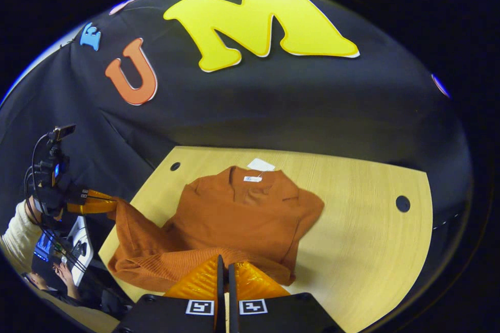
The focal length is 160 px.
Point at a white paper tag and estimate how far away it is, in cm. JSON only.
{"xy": [260, 164], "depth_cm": 53.0}
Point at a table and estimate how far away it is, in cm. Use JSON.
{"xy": [358, 240], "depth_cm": 25.5}
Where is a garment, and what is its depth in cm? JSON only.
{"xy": [235, 214], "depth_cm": 42.1}
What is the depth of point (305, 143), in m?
0.44
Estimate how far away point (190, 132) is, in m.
0.62
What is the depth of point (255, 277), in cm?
9.4
